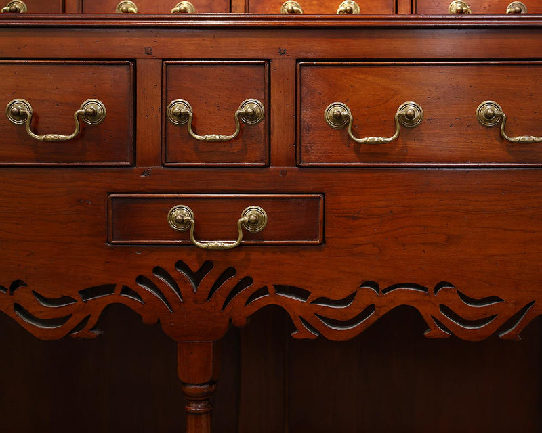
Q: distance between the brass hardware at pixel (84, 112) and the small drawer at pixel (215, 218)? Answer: 19.3 centimeters
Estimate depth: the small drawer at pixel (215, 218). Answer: 83.7 centimeters
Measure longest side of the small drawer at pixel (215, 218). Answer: 24.9 centimeters
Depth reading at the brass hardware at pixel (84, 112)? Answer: 81.8 centimeters
